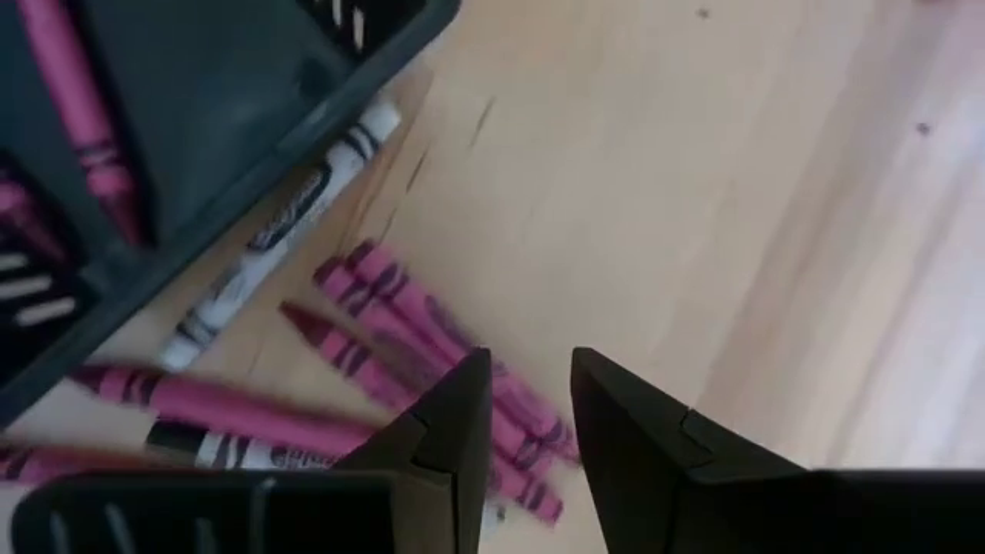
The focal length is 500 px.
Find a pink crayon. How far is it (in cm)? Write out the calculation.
Location: (190, 400)
Edges: (215, 431), (227, 388)
Size in pixels = √((227 − 215)² + (431 − 388)²) = 45 px
Actual size ≈ 1.1 cm
Distance = focal length × actual size / size in pixels = 500 × 1.1 / 45 = 12.2 cm
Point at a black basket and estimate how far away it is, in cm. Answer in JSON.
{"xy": [237, 79], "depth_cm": 12.4}
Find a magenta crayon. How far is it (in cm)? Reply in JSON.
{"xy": [56, 45], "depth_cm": 11.3}
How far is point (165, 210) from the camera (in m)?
0.122
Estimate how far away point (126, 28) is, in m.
0.119
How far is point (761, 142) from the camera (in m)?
0.148
